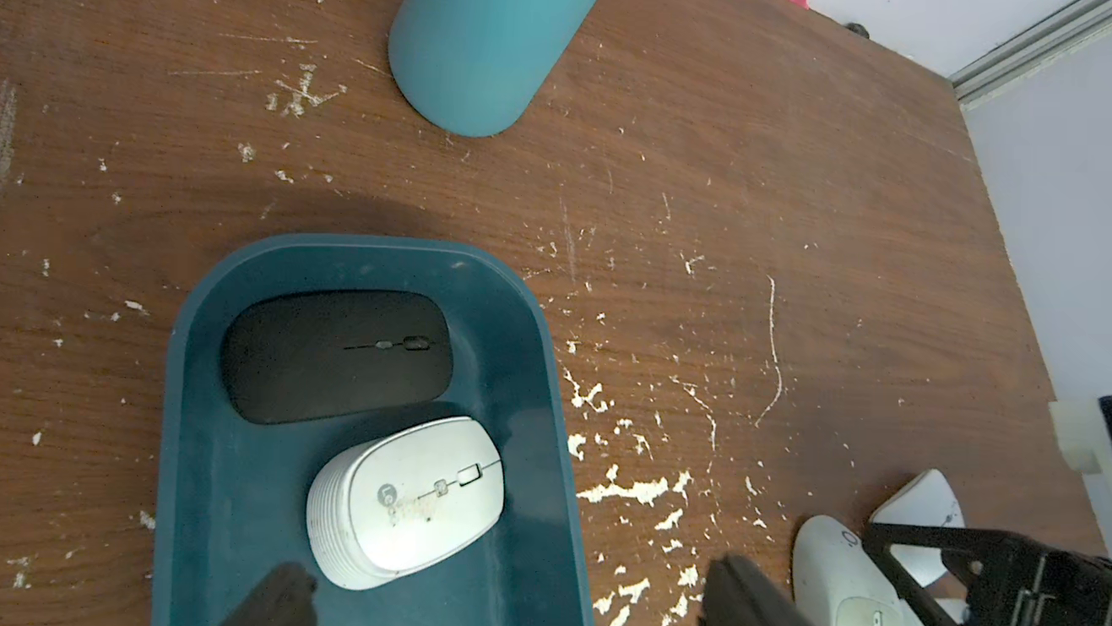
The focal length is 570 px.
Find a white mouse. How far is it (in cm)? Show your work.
Location: (405, 497)
Edge pixels: (309, 535), (501, 471)
Apparent size = √((501 − 309)² + (535 − 471)²) = 202 px
Real size ≈ 9.5 cm
Depth = focal length × real size ÷ apparent size = 570 × 9.5 ÷ 202 = 26.8 cm
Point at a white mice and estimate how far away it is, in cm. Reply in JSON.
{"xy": [924, 503], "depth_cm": 42.7}
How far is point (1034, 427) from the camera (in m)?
0.573
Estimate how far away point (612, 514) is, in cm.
33.8
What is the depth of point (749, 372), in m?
0.422
